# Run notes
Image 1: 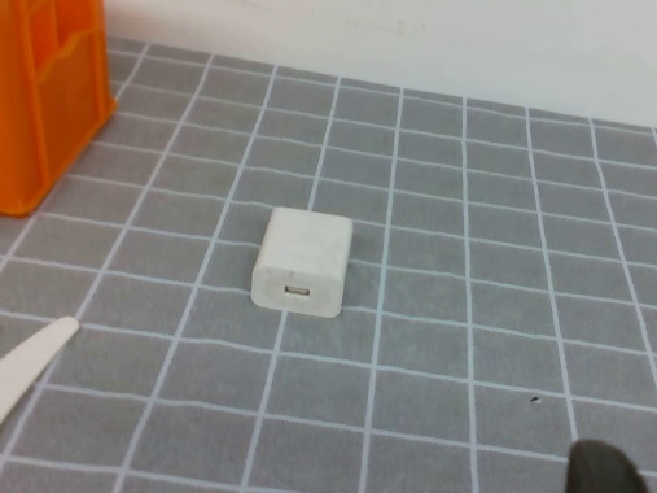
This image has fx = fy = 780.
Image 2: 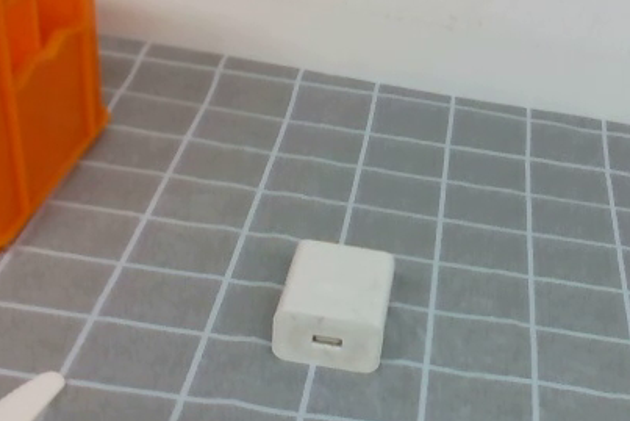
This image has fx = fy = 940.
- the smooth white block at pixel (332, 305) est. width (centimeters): 4.4
